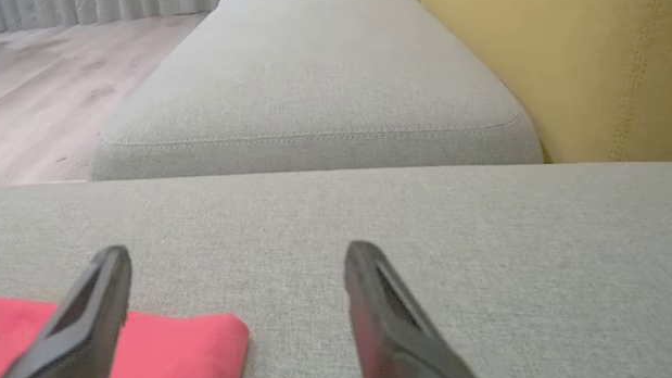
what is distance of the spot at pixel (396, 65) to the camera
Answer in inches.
It's 30.2 inches away.
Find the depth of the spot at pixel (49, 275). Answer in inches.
11.8 inches.
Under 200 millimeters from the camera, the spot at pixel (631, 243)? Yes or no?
no
